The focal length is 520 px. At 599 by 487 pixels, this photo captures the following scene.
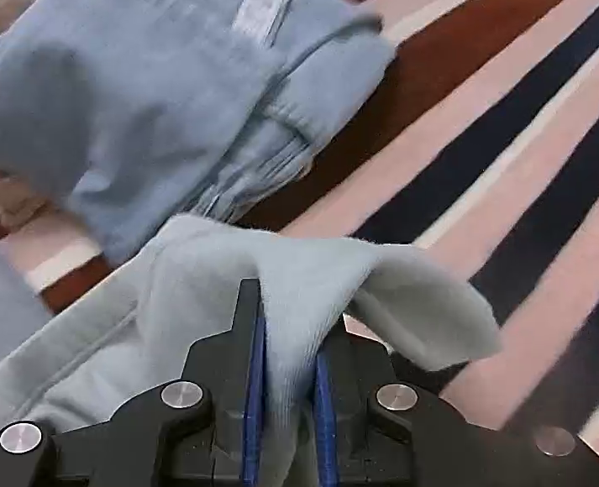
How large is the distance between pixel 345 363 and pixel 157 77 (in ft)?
0.778

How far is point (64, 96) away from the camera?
0.273 metres

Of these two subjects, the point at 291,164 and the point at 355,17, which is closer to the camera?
the point at 291,164

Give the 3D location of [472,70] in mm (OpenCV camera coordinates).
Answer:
(137, -131, 373)

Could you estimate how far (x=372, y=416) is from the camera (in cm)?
8.0

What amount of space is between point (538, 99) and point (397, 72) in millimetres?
113

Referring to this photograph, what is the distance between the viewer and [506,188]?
300 mm

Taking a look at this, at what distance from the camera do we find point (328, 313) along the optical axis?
10.4cm

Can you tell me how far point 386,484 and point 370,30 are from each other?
351 mm

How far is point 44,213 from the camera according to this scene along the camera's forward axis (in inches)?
13.92

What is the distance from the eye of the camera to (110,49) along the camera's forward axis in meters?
0.272

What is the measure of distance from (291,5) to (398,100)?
10.5 centimetres

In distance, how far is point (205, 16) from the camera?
0.301m

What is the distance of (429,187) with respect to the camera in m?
0.312

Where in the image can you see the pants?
[315, 264]

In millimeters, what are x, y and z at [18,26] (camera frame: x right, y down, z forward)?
(-179, -132, 272)

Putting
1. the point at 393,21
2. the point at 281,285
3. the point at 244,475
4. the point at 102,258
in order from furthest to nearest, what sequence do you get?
the point at 393,21 → the point at 102,258 → the point at 281,285 → the point at 244,475

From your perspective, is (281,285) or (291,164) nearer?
(281,285)
